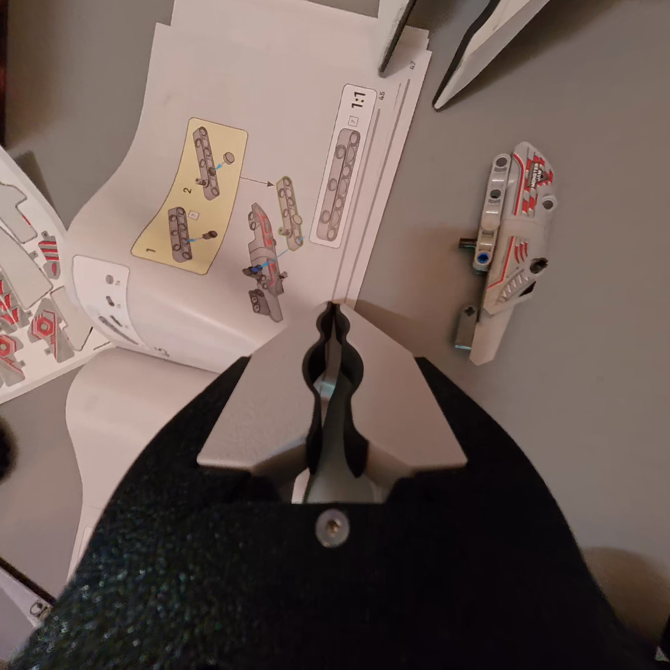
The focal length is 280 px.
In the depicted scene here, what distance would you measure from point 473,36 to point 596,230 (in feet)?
0.358

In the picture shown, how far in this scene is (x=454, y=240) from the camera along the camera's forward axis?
0.150m

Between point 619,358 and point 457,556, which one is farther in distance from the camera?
point 619,358

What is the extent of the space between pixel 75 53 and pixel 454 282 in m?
0.232

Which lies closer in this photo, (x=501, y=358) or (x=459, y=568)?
(x=459, y=568)

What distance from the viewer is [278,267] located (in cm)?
15.2

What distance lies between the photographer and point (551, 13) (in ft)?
0.447

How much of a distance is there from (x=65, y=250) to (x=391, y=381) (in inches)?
6.10

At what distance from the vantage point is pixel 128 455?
15.5cm

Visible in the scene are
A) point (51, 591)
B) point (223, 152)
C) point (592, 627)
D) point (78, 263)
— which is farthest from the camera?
point (51, 591)

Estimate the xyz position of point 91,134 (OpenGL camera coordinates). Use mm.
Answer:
(-130, 107, -150)

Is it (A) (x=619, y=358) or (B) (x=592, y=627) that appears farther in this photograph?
(A) (x=619, y=358)

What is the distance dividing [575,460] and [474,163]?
0.173 metres

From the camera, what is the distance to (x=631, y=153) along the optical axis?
14.2 centimetres

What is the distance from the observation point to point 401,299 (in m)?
0.155

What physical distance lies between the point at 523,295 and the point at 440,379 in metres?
0.078

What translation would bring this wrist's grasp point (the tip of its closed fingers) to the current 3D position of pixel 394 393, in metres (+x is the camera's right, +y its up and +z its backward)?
(0.017, -0.032, 0.070)

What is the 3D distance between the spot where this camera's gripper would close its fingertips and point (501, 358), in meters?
0.097

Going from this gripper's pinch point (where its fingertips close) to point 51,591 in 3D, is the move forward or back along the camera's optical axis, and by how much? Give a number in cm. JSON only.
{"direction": "forward", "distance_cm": 2.9}

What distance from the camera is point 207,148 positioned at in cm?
14.8

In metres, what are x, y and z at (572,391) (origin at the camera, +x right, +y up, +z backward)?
(0.132, -0.032, -0.156)

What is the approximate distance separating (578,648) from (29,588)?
0.299 meters

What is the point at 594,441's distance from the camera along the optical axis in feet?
0.521

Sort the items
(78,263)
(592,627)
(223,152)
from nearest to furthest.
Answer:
(592,627), (78,263), (223,152)

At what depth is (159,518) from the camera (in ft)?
0.180

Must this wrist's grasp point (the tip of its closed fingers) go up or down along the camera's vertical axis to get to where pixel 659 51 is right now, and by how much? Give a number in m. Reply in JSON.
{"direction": "up", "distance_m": 0.123}

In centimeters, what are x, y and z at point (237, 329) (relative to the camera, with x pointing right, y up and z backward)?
(-4.4, 0.3, -12.8)
